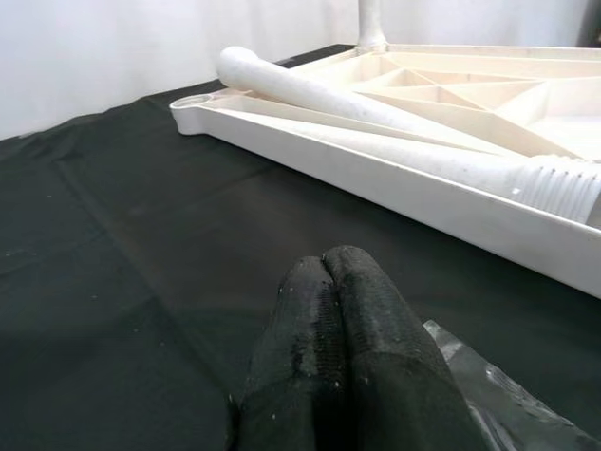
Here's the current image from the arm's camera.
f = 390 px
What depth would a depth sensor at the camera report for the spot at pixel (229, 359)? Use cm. Around 19.4 cm.
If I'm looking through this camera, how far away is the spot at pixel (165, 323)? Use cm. The spot at pixel (165, 323) sits about 22.2 cm away.
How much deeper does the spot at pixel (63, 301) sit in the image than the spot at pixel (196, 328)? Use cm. By about 3.6 cm.
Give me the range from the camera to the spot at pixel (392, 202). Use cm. The spot at pixel (392, 202) sits about 24.7 cm away.
